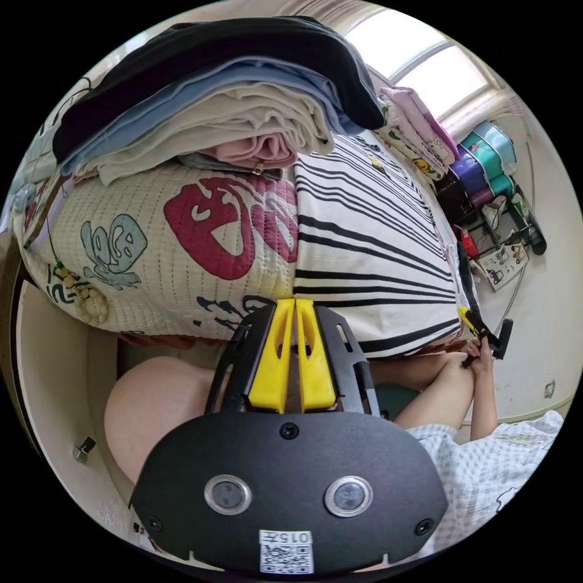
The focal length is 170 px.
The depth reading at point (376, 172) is 38cm.
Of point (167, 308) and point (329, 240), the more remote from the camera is point (329, 240).
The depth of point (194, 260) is 14cm.
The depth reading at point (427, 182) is 108cm.
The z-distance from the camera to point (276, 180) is 21cm.
